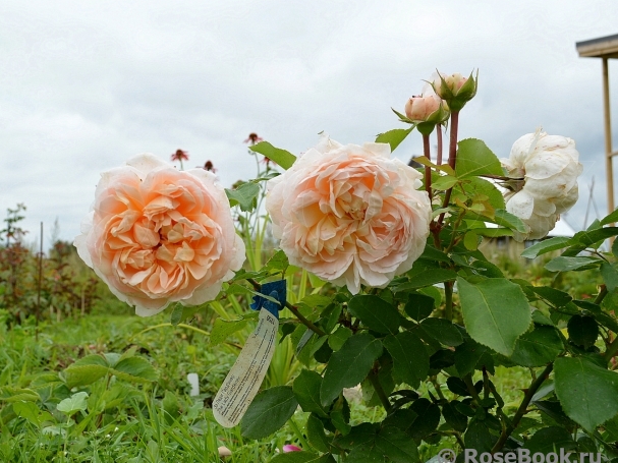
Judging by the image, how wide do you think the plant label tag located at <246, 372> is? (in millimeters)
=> 24
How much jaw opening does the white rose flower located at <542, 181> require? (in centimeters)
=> 5.0
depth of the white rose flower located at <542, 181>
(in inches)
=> 27.0
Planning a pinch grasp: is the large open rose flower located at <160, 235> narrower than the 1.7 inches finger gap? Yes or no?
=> No.
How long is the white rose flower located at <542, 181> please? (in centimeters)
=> 7.4
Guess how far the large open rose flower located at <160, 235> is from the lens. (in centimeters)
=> 62.0
